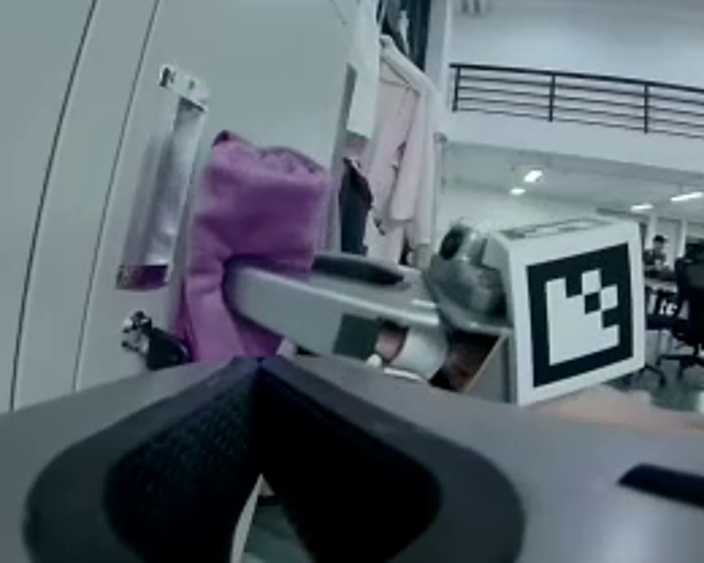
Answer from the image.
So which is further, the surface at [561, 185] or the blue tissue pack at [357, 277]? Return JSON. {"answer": null}
From where this photo was taken, how far away is the surface at [369, 85], in cm? Return JSON. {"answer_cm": 108.9}
At which pixel can you see any cloth, and how far away, in cm? Return JSON. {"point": [261, 236], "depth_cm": 18.8}
Give the depth of the surface at [180, 36] relative to the camera. Measure in cm. Return JSON. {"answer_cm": 15.7}
